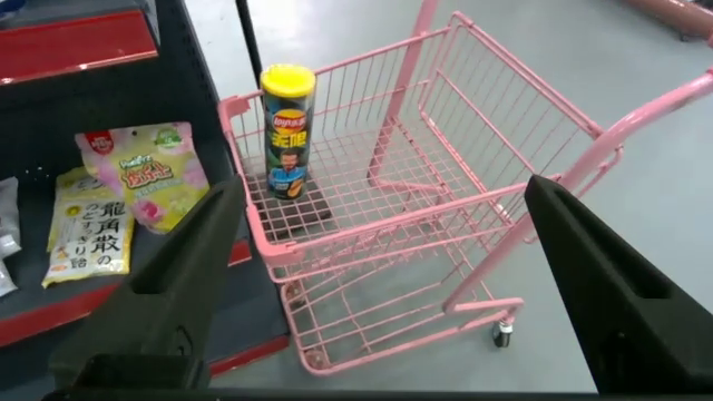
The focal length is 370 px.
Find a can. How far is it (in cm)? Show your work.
Pixel: (287, 131)
Edge pixels: (265, 132), (309, 132)
Size in the image = 309 - 265 = 44 px
True size ≈ 5.8 cm
Distance from the camera = focal length · true size / size in the image = 370 · 5.8 / 44 = 48.8 cm
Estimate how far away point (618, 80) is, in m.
2.017
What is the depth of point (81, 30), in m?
0.324
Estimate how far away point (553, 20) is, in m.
2.394
